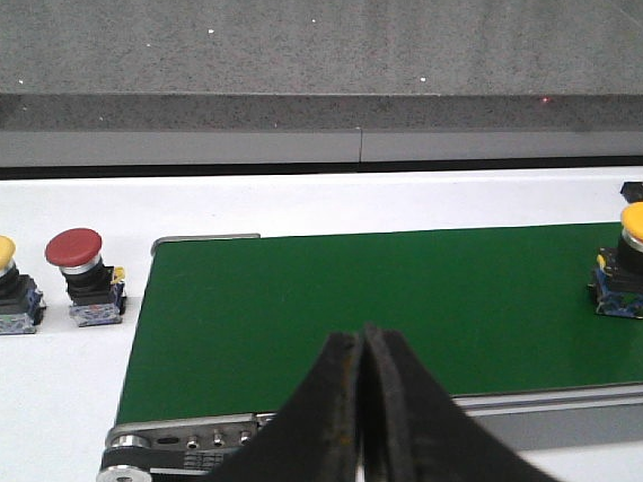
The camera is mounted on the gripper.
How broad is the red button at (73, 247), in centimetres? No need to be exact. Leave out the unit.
4
